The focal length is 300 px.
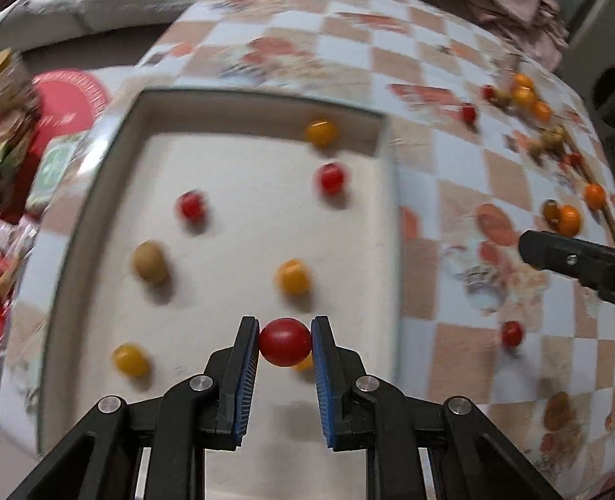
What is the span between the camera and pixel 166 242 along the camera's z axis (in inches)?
7.60

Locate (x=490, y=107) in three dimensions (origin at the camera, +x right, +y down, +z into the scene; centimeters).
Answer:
(24.3, -18.4, 31.2)

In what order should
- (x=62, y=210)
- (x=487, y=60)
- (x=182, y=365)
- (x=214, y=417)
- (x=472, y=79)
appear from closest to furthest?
1. (x=214, y=417)
2. (x=182, y=365)
3. (x=62, y=210)
4. (x=472, y=79)
5. (x=487, y=60)

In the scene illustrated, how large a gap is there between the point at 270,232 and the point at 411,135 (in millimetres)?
171

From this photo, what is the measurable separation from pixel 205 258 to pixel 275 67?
21.4 centimetres

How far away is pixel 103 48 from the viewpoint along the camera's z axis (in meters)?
0.97

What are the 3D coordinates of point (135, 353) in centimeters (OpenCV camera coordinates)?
(-10.0, 6.1, 15.0)

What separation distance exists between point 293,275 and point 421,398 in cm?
12.8

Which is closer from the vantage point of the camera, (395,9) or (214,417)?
(214,417)

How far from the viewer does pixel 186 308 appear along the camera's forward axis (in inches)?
7.06

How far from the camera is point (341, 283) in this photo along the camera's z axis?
202mm

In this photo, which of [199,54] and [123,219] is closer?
[123,219]

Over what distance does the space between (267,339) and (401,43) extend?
408 millimetres

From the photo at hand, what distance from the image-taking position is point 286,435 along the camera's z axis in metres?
0.16

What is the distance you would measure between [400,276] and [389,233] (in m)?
0.03

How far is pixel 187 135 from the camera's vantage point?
228 millimetres

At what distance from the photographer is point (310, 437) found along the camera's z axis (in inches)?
6.43

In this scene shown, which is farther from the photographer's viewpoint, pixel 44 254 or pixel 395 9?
pixel 395 9

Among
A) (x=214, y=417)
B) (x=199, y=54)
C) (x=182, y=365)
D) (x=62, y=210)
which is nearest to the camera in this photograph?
(x=214, y=417)

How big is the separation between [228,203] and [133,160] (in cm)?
9.5

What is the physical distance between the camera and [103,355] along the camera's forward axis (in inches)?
6.25

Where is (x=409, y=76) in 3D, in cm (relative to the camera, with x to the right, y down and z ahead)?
(12.3, -20.3, 30.1)

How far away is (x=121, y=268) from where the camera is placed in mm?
182
